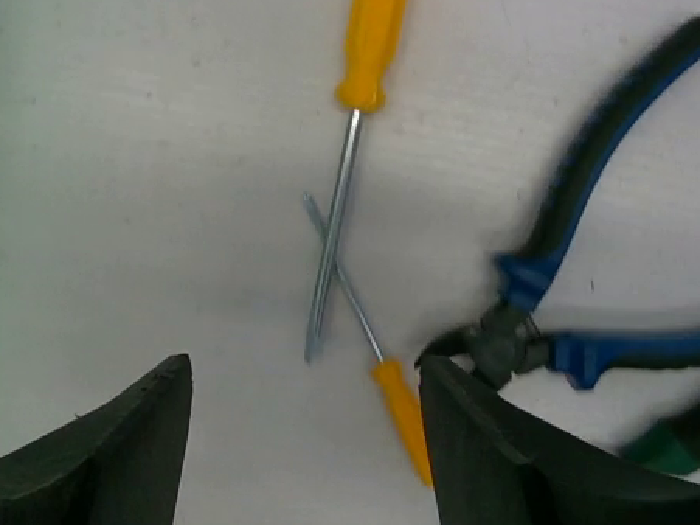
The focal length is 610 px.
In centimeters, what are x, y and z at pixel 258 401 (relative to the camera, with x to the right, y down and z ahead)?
(-3.6, 5.4, 23.4)

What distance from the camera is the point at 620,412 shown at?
229 millimetres

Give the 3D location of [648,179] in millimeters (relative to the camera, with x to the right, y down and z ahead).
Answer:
(103, -29, 219)

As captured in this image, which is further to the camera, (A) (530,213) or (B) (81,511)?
(A) (530,213)

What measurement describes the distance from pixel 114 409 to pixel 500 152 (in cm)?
16.2

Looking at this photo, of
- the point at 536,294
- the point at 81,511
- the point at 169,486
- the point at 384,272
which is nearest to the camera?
the point at 81,511

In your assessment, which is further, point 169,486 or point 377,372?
point 377,372

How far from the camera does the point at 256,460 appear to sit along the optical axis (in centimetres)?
23.7

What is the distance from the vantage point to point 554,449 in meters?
0.089

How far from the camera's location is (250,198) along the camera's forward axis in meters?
0.225

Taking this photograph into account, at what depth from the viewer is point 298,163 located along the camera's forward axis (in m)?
0.223

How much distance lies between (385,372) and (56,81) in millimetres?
163

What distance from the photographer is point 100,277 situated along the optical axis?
230mm

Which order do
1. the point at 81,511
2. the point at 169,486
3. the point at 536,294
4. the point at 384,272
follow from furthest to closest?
the point at 384,272 > the point at 536,294 > the point at 169,486 > the point at 81,511

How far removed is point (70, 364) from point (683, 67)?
0.243 m

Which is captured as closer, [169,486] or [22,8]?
[169,486]

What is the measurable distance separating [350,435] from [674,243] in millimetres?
136

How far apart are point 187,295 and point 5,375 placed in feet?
0.277

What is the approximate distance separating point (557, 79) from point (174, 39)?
136 mm

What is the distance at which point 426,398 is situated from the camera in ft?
0.461

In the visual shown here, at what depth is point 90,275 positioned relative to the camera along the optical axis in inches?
9.08

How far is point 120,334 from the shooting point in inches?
9.17

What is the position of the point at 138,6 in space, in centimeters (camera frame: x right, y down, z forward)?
(-7.7, -9.3, 21.8)
